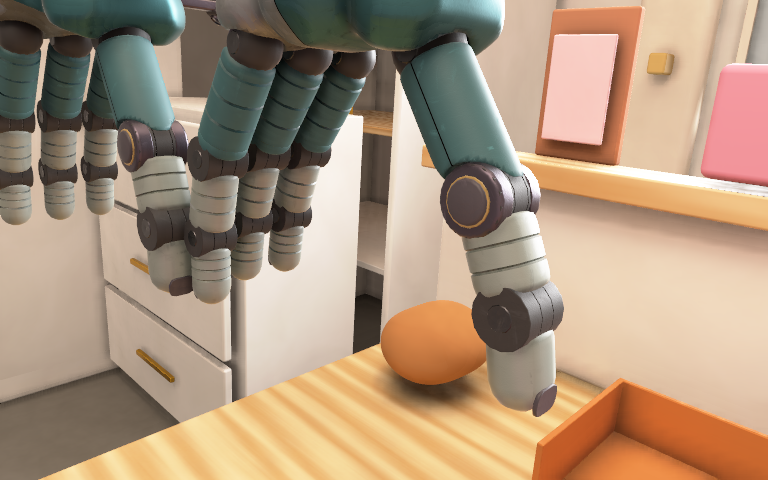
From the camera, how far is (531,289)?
9.99 inches

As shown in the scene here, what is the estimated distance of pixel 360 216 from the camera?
273.1cm

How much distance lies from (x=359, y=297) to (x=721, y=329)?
8.218ft

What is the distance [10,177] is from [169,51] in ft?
6.084

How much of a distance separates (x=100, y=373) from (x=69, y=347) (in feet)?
0.587

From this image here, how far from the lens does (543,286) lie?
26.3cm

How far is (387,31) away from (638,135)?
2095 mm

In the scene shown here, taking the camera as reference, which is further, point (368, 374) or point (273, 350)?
point (273, 350)

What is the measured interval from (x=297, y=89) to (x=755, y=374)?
2.397 ft

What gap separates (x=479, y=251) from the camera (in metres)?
0.257

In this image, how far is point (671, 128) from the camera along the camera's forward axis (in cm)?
202.0

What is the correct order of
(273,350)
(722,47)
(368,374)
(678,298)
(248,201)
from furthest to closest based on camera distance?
1. (722,47)
2. (273,350)
3. (368,374)
4. (678,298)
5. (248,201)

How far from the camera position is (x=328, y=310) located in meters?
1.806

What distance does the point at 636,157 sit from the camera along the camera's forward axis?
2119mm

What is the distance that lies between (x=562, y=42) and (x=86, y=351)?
206.7cm

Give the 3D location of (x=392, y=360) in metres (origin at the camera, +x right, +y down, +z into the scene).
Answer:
(0.012, 0.176, 0.833)

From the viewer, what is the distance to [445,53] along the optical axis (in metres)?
0.261

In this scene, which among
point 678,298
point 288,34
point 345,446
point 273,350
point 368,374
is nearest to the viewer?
point 288,34

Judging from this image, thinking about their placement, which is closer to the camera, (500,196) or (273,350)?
(500,196)

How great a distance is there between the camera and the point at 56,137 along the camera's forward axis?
0.503 m

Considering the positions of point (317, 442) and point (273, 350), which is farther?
point (273, 350)

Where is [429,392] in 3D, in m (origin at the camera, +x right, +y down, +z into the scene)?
(0.070, 0.234, 0.877)

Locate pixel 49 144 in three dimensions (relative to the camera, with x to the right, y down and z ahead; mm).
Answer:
(-296, -85, 506)
